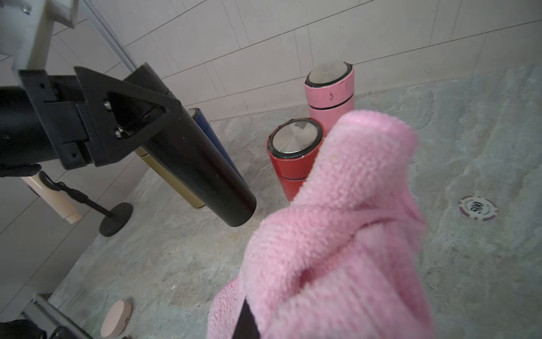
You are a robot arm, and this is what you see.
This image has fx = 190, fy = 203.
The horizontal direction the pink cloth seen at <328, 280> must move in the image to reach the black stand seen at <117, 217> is left.
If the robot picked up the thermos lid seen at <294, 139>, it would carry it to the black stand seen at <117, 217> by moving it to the left in the frame.
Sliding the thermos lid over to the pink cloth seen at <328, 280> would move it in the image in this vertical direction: down.
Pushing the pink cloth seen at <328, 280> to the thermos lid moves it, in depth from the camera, farther
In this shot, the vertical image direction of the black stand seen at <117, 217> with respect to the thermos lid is down.
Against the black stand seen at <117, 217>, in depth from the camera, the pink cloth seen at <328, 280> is closer.
